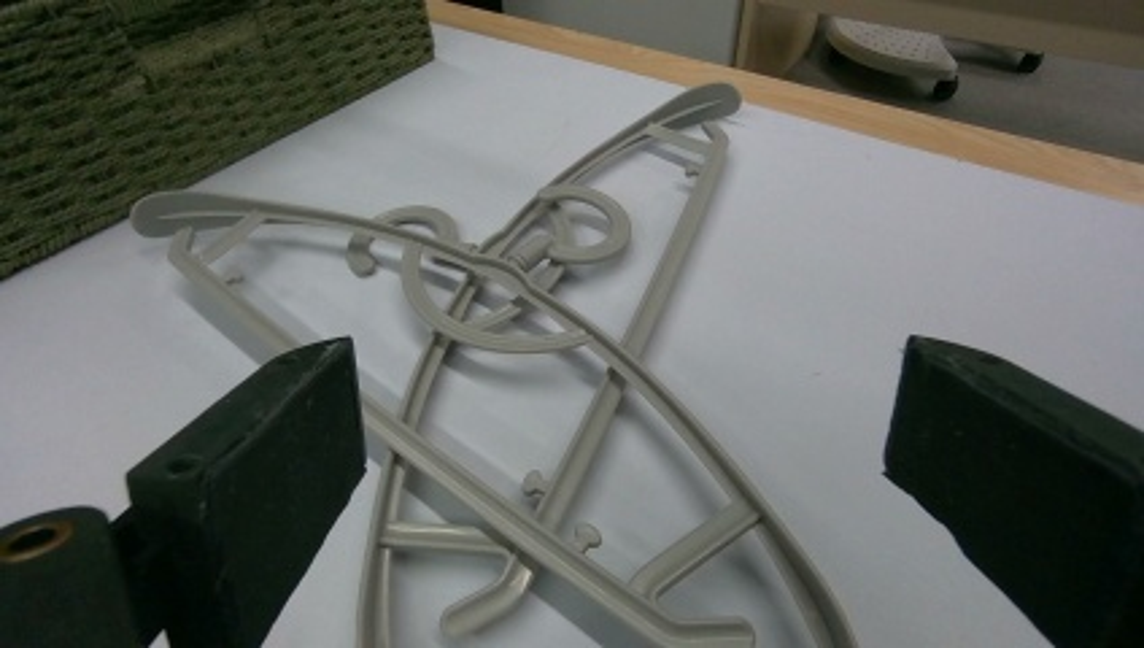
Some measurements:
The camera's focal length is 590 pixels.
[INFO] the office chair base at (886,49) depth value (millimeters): 1555
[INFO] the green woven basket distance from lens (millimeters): 343
